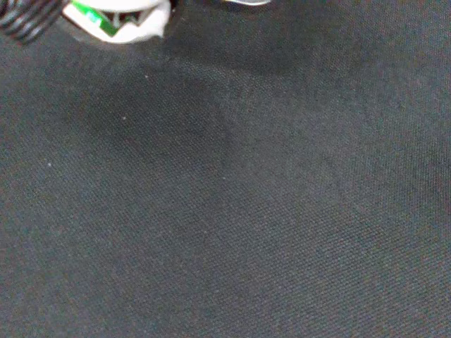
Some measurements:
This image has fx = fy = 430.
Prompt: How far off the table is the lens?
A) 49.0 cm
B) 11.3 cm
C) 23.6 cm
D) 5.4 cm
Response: B)

